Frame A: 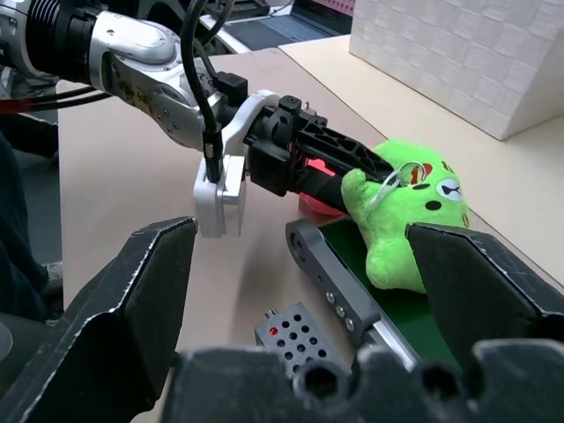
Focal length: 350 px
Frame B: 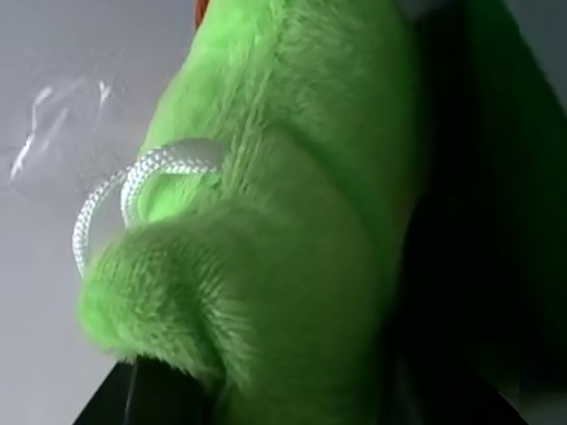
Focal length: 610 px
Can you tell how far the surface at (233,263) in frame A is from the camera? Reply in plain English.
The depth is 0.301 meters.

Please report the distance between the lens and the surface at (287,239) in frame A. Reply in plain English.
0.265 meters.

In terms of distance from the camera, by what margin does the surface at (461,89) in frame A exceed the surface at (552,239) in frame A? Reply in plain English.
Just about 0.136 meters.

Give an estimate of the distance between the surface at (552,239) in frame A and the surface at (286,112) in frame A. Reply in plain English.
I get 0.294 meters.

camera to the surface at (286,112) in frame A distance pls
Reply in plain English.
It's about 0.247 meters away.

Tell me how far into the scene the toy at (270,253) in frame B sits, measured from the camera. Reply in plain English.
I'd estimate 0.072 meters.

